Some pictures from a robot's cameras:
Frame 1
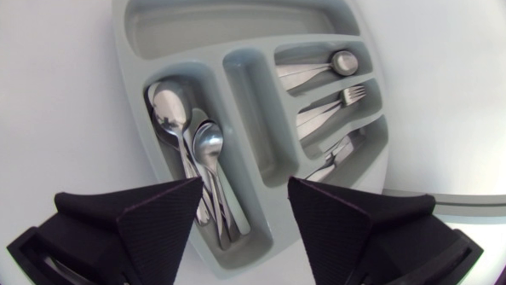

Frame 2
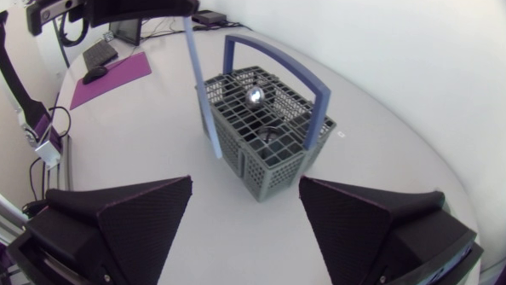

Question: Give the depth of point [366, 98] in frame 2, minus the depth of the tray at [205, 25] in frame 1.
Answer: 15.2 in.

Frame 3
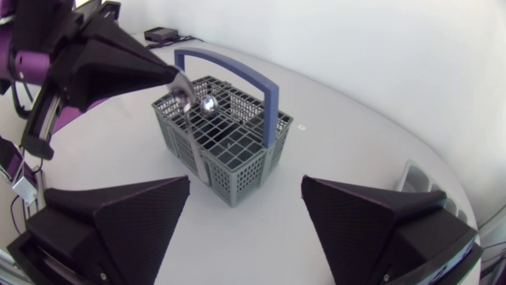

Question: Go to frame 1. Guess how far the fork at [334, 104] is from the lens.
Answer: Approx. 10.8 in.

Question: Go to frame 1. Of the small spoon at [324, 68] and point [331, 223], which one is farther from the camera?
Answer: The small spoon at [324, 68].

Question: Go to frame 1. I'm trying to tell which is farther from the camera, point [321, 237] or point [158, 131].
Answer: Point [158, 131].

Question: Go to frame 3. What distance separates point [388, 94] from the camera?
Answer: Approx. 20.5 in.

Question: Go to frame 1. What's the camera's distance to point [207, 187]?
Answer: Approx. 6.6 in.

